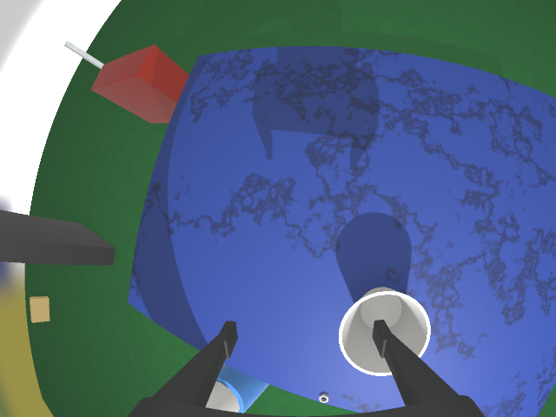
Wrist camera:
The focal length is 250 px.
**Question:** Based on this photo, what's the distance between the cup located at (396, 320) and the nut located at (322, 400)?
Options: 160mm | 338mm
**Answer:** 160mm

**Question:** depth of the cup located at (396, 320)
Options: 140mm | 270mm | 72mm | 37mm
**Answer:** 270mm

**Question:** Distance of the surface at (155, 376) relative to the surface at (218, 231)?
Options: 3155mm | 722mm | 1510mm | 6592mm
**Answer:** 1510mm

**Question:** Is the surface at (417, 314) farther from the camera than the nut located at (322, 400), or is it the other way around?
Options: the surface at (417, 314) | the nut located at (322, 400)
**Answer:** the nut located at (322, 400)

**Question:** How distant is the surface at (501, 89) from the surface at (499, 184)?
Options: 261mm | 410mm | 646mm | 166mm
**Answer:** 166mm

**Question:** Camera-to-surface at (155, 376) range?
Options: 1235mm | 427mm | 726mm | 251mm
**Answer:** 1235mm

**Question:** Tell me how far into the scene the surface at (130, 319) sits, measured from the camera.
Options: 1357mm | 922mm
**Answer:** 1357mm

